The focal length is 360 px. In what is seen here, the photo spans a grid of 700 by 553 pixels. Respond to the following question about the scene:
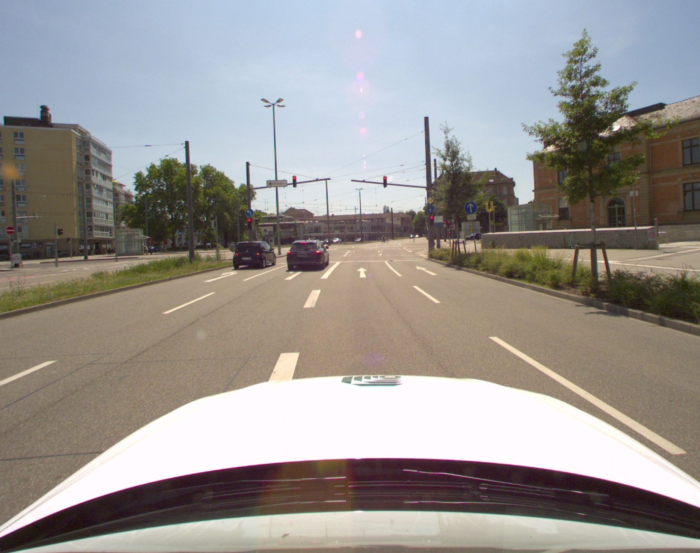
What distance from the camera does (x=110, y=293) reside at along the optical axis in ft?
36.1

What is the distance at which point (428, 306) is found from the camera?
821cm

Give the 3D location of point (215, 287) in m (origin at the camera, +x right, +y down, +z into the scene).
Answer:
(-4.35, 0.32, 12.19)

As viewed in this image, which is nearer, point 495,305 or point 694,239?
point 495,305

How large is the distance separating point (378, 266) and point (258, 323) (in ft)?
44.7

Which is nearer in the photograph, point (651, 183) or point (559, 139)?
point (559, 139)

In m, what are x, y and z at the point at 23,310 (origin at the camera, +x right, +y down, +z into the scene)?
(-6.96, 0.68, 8.25)

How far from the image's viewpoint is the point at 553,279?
9609 mm

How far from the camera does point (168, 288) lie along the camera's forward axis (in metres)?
12.2

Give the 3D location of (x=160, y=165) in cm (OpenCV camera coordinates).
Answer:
(-3932, -2290, 7557)

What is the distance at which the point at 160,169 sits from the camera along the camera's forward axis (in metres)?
75.4

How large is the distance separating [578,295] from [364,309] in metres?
4.89

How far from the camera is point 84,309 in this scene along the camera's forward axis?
28.4ft

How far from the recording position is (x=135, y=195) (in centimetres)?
7536

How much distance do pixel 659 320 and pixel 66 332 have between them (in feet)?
32.7

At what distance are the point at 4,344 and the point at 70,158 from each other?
257ft

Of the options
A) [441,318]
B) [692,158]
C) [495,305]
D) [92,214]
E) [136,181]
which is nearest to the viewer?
[441,318]

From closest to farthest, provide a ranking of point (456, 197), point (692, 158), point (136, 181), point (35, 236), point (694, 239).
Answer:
1. point (456, 197)
2. point (694, 239)
3. point (692, 158)
4. point (35, 236)
5. point (136, 181)

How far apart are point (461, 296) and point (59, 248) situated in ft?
260

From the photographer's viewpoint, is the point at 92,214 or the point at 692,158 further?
the point at 92,214

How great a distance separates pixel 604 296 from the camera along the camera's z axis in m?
7.97

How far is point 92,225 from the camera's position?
7198 centimetres

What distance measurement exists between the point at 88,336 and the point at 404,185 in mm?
24595
